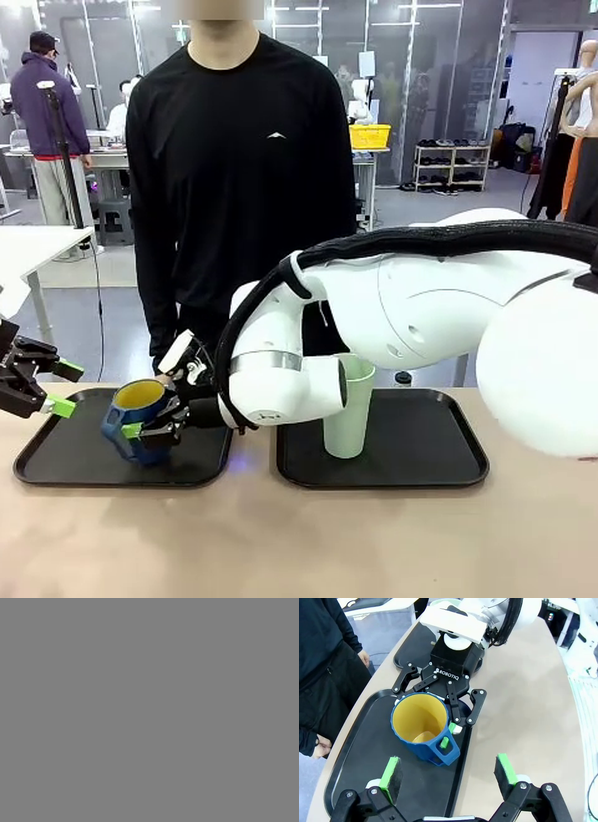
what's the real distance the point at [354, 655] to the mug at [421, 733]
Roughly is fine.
about 17 inches
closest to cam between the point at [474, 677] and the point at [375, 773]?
the point at [375, 773]
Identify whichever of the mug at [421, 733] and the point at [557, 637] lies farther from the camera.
the point at [557, 637]
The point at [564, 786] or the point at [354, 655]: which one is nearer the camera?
the point at [564, 786]
